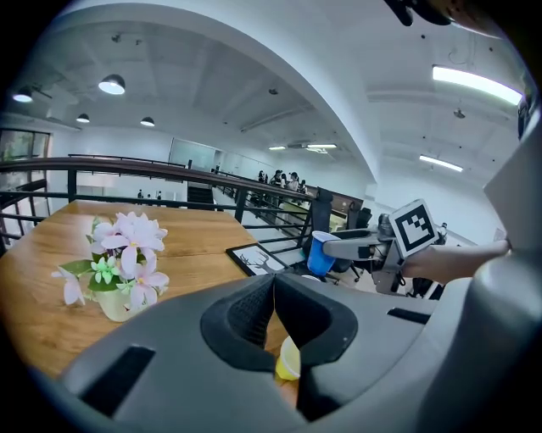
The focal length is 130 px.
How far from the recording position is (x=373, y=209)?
389.9 centimetres

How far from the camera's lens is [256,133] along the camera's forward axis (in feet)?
17.912

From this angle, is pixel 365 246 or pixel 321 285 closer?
pixel 321 285

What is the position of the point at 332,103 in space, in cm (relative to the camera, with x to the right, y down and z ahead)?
(78.9, -144.3, 121.6)

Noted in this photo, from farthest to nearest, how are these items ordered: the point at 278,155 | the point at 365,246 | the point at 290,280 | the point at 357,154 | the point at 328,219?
the point at 278,155 > the point at 357,154 > the point at 328,219 > the point at 365,246 > the point at 290,280

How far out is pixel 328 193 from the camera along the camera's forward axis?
5.050ft

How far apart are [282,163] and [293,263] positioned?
530.5cm

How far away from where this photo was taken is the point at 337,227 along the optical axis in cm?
183.3

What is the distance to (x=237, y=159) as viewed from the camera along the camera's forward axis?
215.55 inches

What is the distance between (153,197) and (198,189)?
174.4cm

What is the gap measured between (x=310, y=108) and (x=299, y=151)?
272.7cm

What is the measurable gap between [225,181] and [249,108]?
4406 millimetres

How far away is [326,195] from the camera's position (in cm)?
151.7

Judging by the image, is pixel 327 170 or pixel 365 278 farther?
pixel 327 170

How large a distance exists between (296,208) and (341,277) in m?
1.410

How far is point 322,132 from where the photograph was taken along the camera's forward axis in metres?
3.912

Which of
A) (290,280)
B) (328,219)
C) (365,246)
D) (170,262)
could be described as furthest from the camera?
(328,219)

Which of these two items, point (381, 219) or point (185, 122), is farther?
point (185, 122)

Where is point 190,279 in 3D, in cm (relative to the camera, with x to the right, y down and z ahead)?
(-20.7, 16.2, 28.1)

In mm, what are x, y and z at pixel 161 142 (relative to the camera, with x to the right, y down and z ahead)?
(-4215, -2816, 3625)

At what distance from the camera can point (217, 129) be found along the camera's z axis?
460.8 cm

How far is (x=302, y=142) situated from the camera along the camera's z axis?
499.1cm

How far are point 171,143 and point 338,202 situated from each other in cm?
706.7
